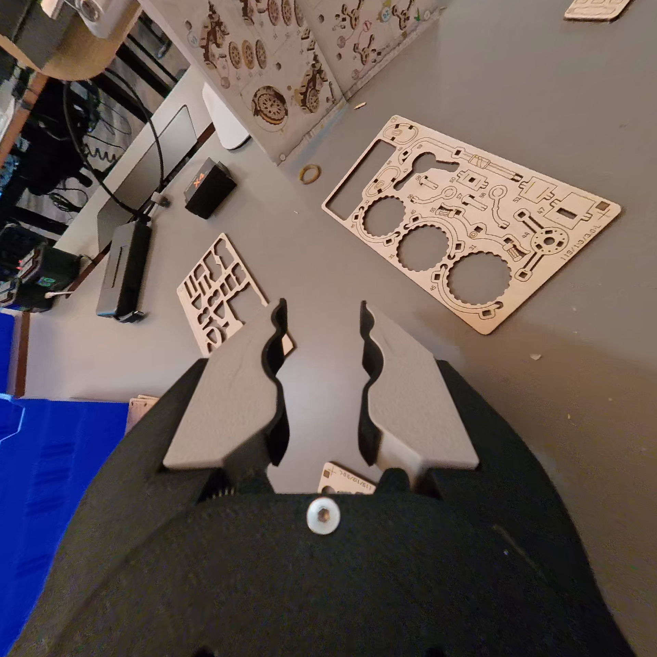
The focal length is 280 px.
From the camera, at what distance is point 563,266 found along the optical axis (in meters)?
0.148

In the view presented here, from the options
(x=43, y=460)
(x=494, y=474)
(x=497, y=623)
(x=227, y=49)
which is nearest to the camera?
(x=497, y=623)

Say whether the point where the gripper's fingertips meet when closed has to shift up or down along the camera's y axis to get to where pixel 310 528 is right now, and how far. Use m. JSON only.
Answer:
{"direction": "down", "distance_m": 0.050}

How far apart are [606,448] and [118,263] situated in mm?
491

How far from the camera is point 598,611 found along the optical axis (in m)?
0.043

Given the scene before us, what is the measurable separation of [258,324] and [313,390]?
11.1 cm

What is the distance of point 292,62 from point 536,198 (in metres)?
0.207

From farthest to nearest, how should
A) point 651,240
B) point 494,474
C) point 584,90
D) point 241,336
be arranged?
point 584,90 > point 651,240 > point 241,336 > point 494,474

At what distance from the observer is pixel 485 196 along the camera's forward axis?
17.2cm

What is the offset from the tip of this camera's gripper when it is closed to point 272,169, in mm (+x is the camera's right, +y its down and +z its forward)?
(-57, -147, 128)

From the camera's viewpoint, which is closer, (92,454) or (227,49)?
(227,49)

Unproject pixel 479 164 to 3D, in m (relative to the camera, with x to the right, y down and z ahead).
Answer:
(0.097, -0.105, 0.177)

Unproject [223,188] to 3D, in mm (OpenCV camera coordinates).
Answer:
(-115, -154, 302)

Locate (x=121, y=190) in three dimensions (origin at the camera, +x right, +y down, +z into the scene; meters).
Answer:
(-0.343, -0.229, 0.457)

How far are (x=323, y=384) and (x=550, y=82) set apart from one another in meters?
0.240

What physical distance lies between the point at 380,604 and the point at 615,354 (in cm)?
16.1

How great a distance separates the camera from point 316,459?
197 mm

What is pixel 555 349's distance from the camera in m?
0.143

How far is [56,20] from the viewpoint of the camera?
7.78 inches

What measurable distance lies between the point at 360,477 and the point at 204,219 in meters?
0.314

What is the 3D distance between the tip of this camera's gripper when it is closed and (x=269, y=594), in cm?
12.4

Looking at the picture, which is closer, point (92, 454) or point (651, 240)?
point (651, 240)

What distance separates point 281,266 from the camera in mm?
249

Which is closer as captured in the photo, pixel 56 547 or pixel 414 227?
pixel 414 227

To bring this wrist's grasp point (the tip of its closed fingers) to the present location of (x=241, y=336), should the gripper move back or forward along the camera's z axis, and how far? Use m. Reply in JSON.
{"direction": "back", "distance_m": 0.049}

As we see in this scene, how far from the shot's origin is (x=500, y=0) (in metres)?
0.193

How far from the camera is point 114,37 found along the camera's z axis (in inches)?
8.40
